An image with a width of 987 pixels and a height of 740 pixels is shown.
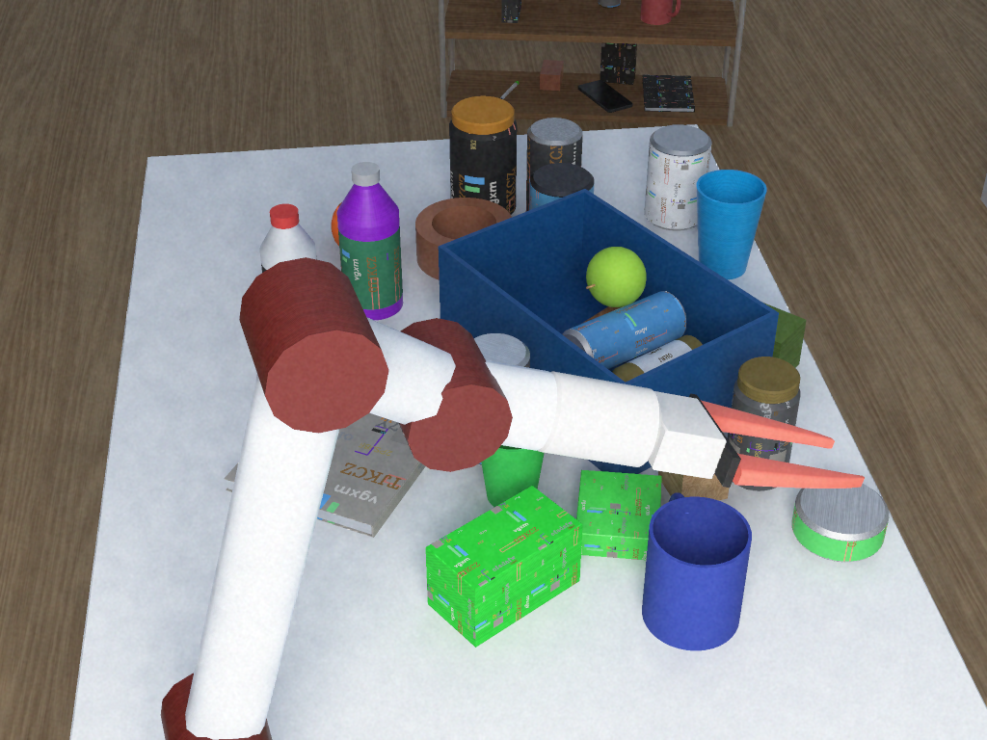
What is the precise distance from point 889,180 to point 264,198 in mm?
1836

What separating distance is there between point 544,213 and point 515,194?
20.4 cm

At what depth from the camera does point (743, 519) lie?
1224mm

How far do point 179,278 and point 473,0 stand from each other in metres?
1.985

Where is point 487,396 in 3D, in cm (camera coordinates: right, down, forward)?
(-0.4, 1.7, 91.9)

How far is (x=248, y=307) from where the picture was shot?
0.833 meters

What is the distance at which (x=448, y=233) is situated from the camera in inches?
68.77

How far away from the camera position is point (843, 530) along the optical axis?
130.7 cm

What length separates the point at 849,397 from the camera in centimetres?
261.9

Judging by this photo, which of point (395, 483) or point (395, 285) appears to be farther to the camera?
point (395, 285)

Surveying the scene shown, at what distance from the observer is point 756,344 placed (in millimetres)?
1433

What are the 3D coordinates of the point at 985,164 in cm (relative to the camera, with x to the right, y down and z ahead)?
(111.8, -46.7, 329.5)

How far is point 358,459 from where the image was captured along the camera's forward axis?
141.4cm

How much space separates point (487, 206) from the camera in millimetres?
1728

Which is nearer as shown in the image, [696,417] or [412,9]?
[696,417]

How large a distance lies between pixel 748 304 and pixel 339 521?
18.12 inches

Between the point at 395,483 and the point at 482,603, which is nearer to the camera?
the point at 482,603

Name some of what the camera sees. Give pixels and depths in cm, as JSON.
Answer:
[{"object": "box", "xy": [617, 513], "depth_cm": 133.5}]
